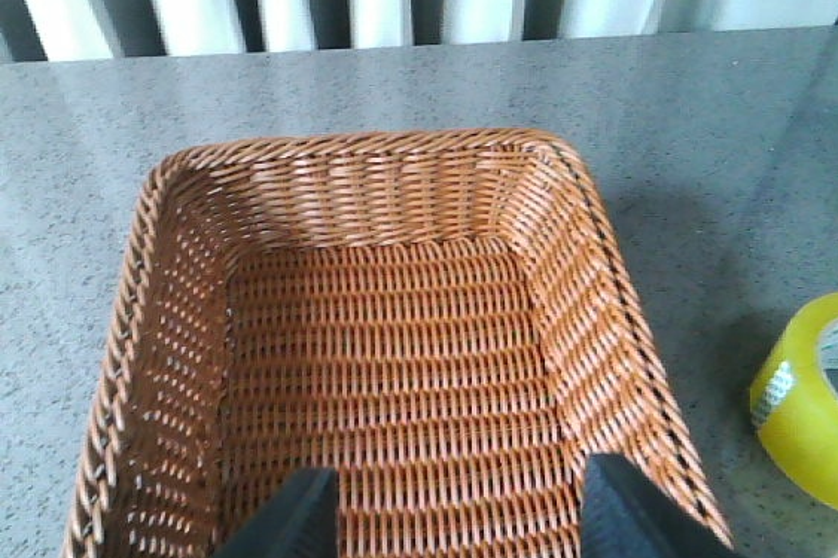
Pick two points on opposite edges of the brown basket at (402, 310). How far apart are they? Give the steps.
Real size ~ 24.6 cm
Edges: (91, 419), (680, 419)
Apparent size = 680 - 91 = 589 px
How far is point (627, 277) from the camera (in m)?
0.365
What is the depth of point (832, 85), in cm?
60.6
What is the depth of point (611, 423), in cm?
34.2
